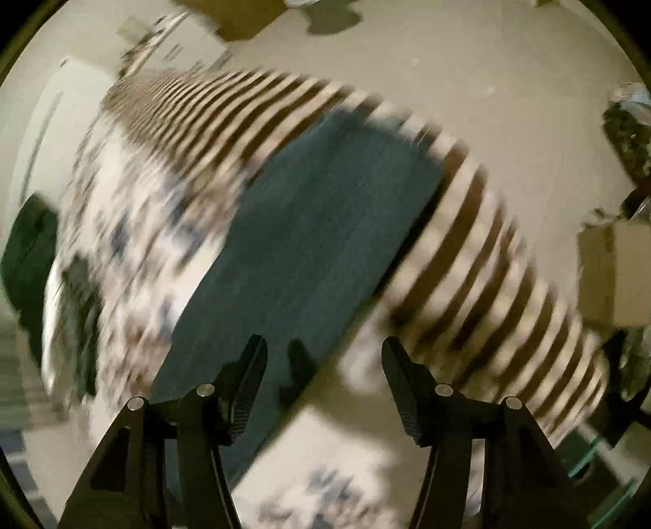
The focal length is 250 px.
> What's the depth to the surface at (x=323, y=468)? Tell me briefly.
Approximately 0.239 m.
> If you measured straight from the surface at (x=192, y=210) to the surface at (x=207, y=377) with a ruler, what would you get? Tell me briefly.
Close to 0.210 m.
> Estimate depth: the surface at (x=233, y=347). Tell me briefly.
Roughly 0.246 m.
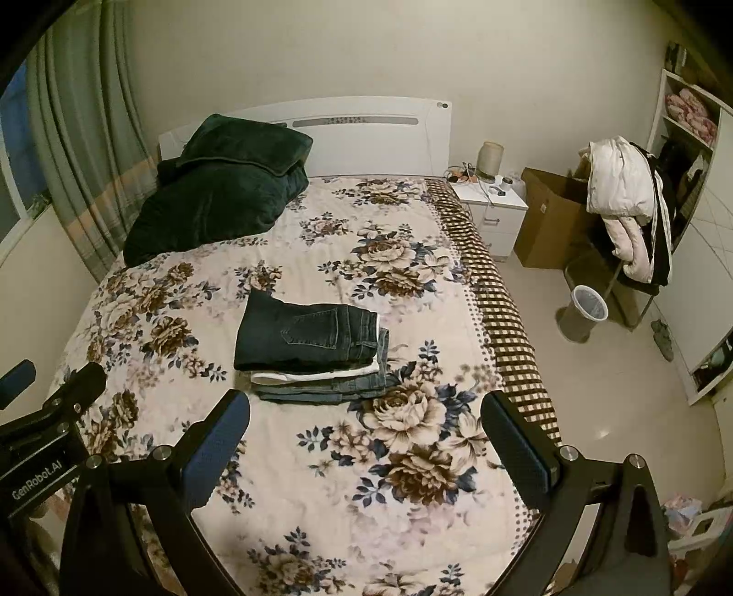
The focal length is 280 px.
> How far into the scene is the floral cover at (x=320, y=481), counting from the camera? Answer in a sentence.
It's about 0.507 m away.
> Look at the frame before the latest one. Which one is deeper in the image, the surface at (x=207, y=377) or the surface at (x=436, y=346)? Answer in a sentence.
The surface at (x=207, y=377) sits farther back.
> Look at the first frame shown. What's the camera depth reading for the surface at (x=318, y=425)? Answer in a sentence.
It's roughly 0.243 m from the lens.
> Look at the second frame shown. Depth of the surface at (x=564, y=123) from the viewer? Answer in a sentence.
Its depth is about 1.222 m.
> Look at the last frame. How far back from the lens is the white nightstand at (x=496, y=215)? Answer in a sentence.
That's 1.419 m.
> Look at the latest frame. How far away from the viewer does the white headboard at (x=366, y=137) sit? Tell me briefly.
Somewhere near 1.332 m.
